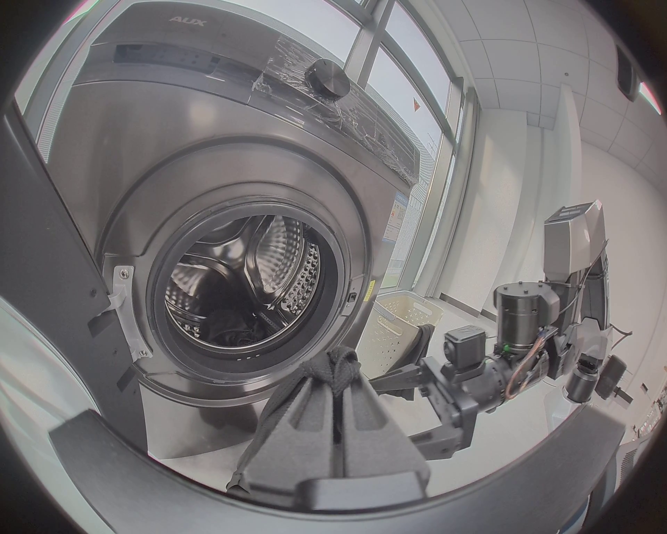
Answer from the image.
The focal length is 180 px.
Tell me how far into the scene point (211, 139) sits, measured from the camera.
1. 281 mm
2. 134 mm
2
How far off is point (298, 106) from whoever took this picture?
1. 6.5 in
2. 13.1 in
1
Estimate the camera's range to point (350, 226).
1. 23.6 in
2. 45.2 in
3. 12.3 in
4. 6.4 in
3
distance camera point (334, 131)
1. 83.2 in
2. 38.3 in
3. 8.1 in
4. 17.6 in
3
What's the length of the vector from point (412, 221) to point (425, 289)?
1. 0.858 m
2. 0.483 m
1
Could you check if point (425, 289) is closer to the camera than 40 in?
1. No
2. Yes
1
